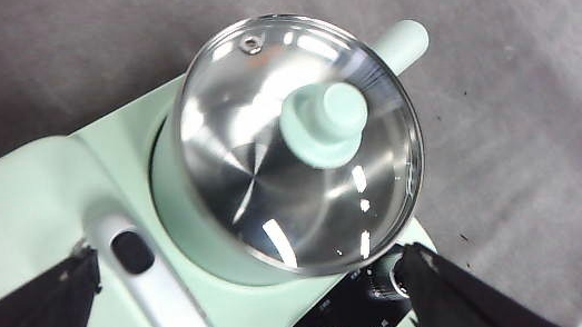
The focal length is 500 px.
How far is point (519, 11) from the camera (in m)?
0.623
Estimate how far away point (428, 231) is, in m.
0.475
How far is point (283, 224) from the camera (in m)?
0.278
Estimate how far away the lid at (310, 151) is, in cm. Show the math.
True size ≈ 15.4 cm
Edge pixels: (200, 52), (398, 230)
Size in the image = √((398 − 200)² + (230 − 52)²) = 266 px
Depth = focal length × true size ÷ size in the image = 500 × 15.4 ÷ 266 = 28.9 cm
